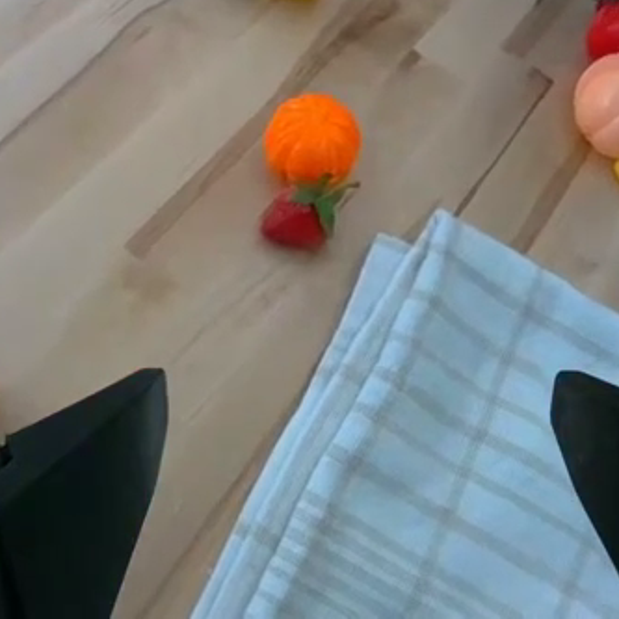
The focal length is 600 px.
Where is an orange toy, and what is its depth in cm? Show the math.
Location: (313, 134)
Edges: (264, 137), (359, 141)
Apparent size = √((359 - 264)² + (141 - 137)²) = 95 px
Physical size ≈ 5.1 cm
Depth = focal length × physical size / apparent size = 600 × 5.1 / 95 = 32.2 cm
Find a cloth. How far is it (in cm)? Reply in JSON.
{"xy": [411, 519], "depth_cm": 25.6}
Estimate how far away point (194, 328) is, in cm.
30.1
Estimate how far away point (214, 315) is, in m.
0.30
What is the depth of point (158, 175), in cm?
33.2
